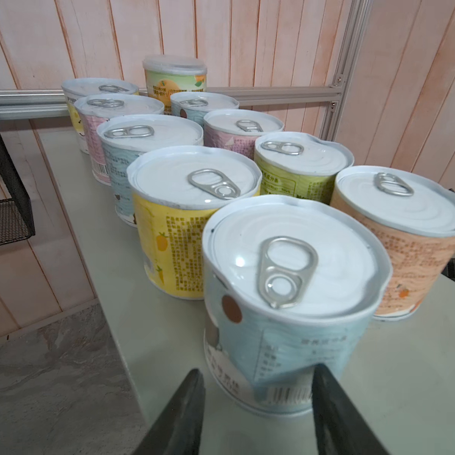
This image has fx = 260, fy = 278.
object width the pale-blue can: 2.3 inches
